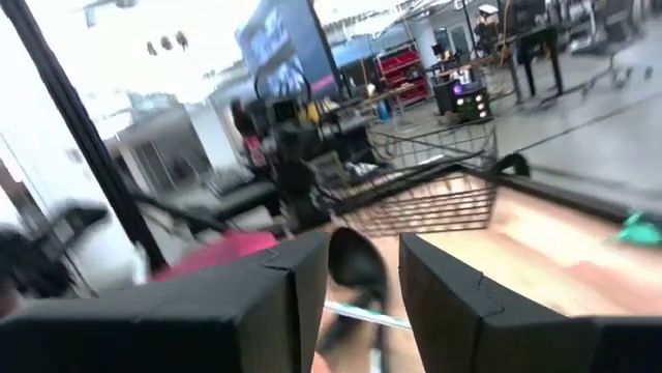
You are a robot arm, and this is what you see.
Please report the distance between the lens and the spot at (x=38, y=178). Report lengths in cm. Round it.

365

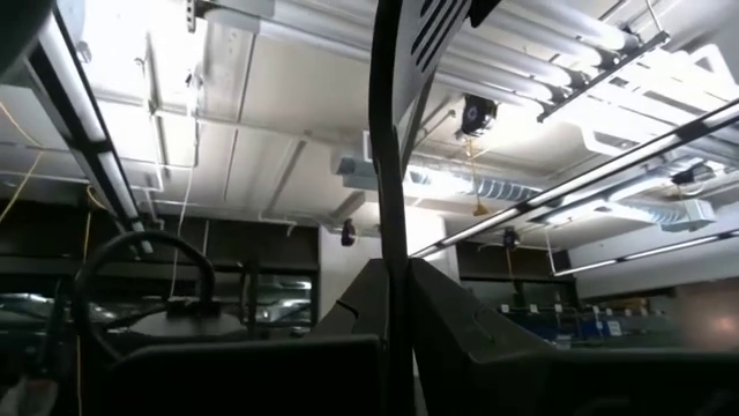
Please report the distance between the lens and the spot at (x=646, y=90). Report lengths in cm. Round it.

219

